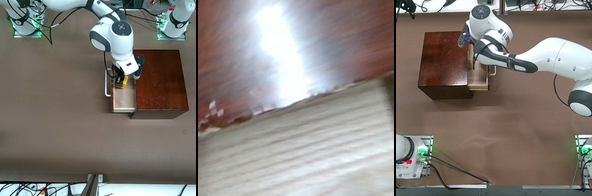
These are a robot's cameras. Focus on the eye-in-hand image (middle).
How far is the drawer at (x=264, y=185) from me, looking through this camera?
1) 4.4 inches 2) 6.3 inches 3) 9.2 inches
3) 9.2 inches
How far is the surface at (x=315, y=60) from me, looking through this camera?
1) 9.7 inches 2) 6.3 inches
2) 6.3 inches
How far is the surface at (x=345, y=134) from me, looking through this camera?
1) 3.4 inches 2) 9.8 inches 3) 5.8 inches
2) 9.8 inches
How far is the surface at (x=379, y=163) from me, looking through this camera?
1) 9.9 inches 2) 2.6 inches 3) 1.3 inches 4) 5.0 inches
1) 9.9 inches
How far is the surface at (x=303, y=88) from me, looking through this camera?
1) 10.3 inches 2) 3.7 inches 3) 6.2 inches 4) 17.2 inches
3) 6.2 inches
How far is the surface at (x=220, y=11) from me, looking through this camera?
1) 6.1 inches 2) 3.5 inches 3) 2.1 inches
1) 6.1 inches
